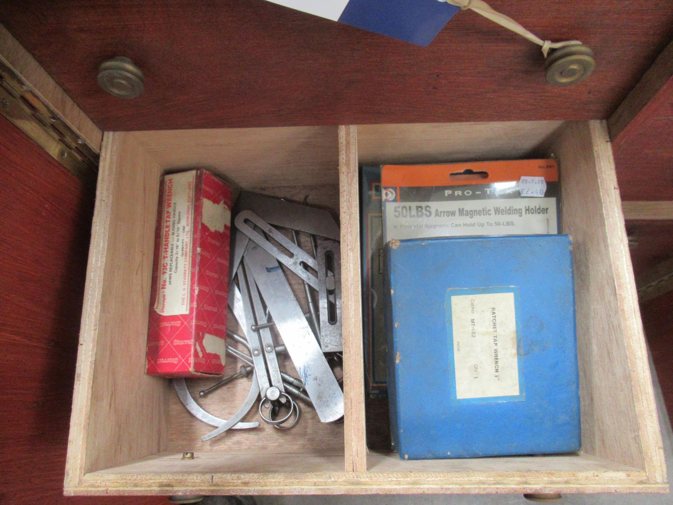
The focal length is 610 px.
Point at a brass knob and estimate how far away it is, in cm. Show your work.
Pixel: (569, 65)
Edge pixels: (546, 75), (593, 55)
Span in the image = √((593 − 546)² + (75 − 55)²) = 51 px
Physical span ≈ 3.0 cm
Distance = focal length × physical span / span in the image = 610 × 3.0 / 51 = 35.9 cm
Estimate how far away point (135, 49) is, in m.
0.362
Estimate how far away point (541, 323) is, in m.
0.434
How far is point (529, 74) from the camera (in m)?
0.381
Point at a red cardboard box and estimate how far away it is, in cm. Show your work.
Pixel: (190, 277)
Edge pixels: (182, 376), (196, 169)
Span in the image = √((196 − 182)² + (376 − 169)²) = 207 px
Physical span ≈ 17.2 cm
Distance = focal length × physical span / span in the image = 610 × 17.2 / 207 = 50.7 cm
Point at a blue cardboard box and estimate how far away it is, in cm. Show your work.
Pixel: (482, 346)
Edge pixels: (476, 237), (488, 455)
Span in the image = √((488 − 476)² + (455 − 237)²) = 218 px
Physical span ≈ 15.5 cm
Distance = focal length × physical span / span in the image = 610 × 15.5 / 218 = 43.4 cm
